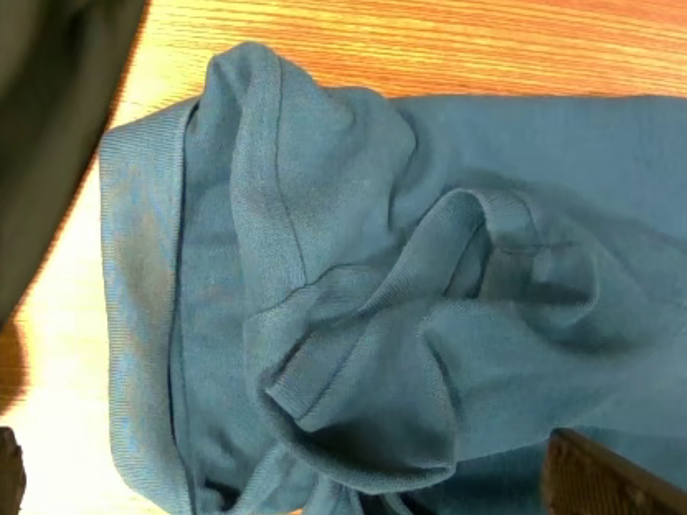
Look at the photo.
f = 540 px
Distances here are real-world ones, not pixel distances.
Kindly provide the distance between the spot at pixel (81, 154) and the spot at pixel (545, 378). 225 mm.
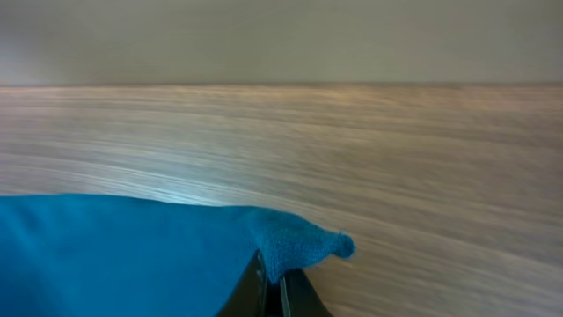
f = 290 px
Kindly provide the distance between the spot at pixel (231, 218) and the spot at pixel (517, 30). 217 mm.
